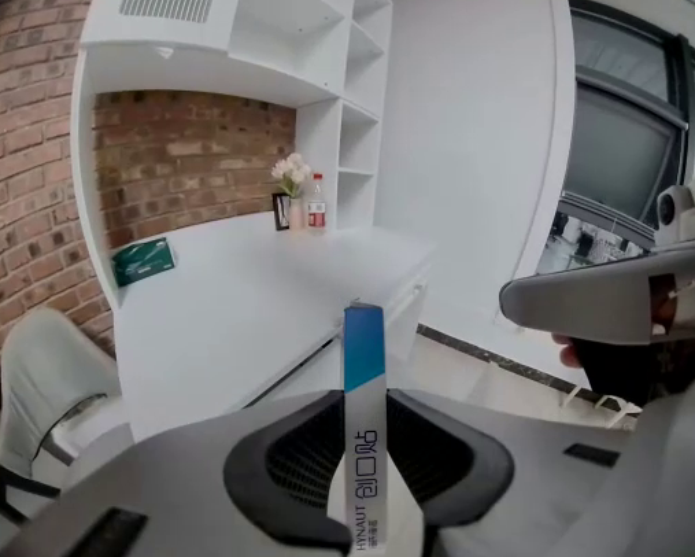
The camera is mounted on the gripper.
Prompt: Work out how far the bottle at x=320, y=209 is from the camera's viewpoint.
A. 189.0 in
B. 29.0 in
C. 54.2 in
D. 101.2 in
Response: B

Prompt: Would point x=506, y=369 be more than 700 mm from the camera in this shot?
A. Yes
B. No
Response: A

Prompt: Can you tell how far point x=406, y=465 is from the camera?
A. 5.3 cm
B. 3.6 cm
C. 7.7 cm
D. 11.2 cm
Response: C

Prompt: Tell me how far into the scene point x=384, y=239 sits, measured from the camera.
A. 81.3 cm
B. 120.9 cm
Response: A

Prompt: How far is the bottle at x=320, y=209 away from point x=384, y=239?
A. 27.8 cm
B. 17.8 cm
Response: A

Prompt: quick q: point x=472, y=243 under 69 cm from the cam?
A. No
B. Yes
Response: A

